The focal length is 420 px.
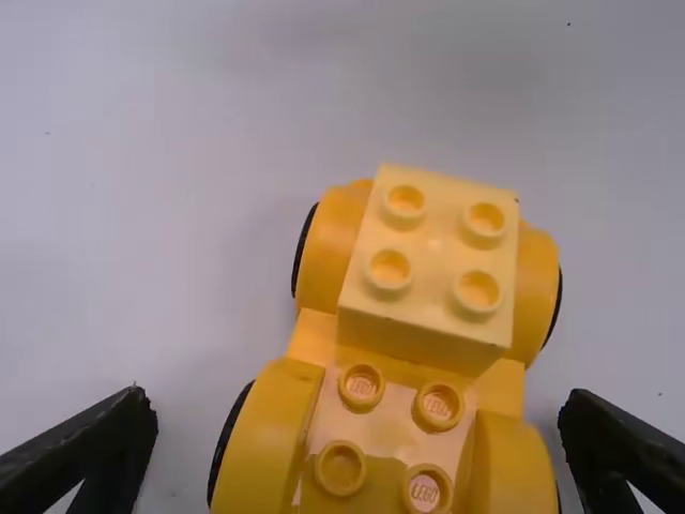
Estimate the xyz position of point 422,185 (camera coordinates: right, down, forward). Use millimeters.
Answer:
(15, -16, 87)

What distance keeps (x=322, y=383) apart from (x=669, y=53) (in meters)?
0.21

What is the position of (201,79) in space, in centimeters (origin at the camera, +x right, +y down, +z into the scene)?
(-5.8, -7.0, 16.0)

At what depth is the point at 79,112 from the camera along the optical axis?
0.15 m

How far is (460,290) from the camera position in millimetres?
76

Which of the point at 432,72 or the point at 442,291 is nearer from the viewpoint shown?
the point at 442,291

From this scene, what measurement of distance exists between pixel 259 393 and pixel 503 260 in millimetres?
52

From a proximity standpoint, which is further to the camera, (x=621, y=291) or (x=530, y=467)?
(x=621, y=291)

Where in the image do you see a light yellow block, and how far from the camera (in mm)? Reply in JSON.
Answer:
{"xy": [435, 252], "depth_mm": 80}

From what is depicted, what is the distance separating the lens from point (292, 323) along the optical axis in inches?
4.42

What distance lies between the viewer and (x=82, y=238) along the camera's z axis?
122mm

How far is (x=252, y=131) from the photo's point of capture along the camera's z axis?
0.483 feet

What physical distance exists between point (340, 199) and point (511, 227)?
3.7 centimetres

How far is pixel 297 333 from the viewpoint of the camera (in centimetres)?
9.1

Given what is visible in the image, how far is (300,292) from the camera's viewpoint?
94 mm

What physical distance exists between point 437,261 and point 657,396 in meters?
0.08

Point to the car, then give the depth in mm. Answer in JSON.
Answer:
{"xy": [375, 363], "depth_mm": 87}

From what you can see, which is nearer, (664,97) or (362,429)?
(362,429)

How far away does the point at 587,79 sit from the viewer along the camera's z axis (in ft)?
0.56
